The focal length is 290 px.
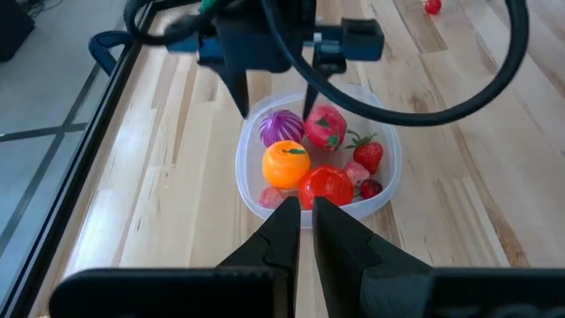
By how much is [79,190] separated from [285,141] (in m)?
0.309

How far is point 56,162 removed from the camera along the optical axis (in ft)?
5.744

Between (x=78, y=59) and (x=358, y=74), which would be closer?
(x=358, y=74)

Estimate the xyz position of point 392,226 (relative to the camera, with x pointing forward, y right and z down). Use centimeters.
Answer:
(29.2, 11.0, 6.6)

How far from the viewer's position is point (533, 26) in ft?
1.354

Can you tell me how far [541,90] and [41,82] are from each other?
3.089 m

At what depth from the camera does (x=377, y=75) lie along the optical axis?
1.364 feet

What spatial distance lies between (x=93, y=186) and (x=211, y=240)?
209 millimetres

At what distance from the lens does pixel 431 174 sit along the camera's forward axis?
1.033ft

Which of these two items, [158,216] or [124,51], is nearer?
[158,216]

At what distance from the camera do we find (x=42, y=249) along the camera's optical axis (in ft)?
1.098

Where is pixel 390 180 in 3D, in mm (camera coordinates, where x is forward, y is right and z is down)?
(297, 110, 20)

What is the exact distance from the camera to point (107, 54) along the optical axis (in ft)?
1.870

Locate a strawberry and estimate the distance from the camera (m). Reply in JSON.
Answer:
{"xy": [366, 155], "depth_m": 0.301}

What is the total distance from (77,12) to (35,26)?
442 millimetres

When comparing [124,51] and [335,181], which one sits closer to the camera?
[335,181]

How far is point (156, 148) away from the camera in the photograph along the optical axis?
417 millimetres

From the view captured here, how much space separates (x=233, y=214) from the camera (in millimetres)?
335
